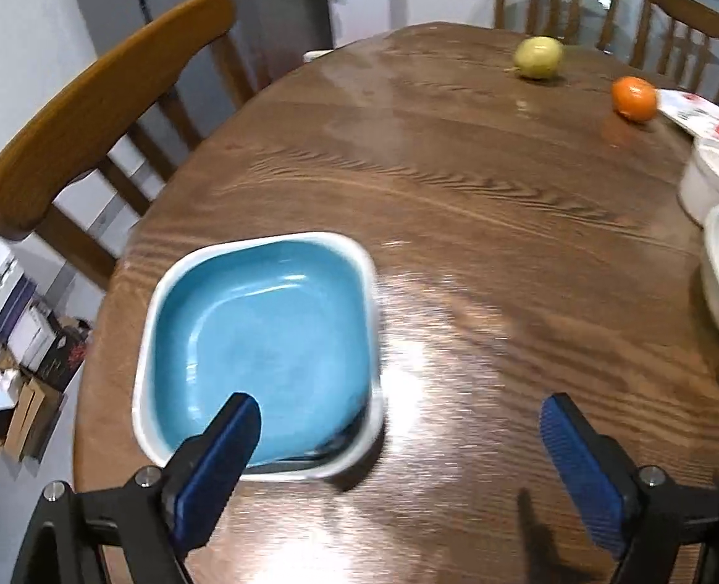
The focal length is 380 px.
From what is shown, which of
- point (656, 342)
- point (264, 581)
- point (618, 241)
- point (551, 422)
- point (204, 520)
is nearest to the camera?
point (204, 520)

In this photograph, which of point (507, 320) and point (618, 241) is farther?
point (618, 241)

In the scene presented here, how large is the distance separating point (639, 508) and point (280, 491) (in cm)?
17.8

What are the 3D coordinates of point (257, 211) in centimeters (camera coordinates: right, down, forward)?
(-8.5, -6.6, 30.0)

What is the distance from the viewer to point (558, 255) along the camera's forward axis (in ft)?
0.801

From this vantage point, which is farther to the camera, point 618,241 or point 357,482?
point 618,241

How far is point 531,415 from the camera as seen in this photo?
7.44 inches

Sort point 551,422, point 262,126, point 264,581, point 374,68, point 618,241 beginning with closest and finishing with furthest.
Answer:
point 551,422 < point 264,581 < point 618,241 < point 262,126 < point 374,68

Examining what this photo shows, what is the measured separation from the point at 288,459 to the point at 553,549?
0.147 metres

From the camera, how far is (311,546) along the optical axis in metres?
0.167

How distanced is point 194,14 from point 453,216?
1.494ft

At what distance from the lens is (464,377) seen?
0.207 meters

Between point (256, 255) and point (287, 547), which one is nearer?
point (287, 547)

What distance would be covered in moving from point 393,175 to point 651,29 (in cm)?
122.6

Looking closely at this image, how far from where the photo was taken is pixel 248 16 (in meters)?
0.862

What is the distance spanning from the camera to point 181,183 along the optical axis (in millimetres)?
341

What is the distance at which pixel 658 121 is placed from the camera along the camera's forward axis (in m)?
0.333

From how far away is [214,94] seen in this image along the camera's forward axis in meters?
1.127

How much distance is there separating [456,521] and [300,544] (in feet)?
0.275

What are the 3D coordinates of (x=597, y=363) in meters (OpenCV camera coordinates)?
(0.146, 0.045, 0.198)

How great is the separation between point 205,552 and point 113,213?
1843 millimetres

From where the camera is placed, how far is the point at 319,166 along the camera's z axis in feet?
1.050

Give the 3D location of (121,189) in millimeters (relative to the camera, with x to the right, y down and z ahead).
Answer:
(-288, -121, 378)
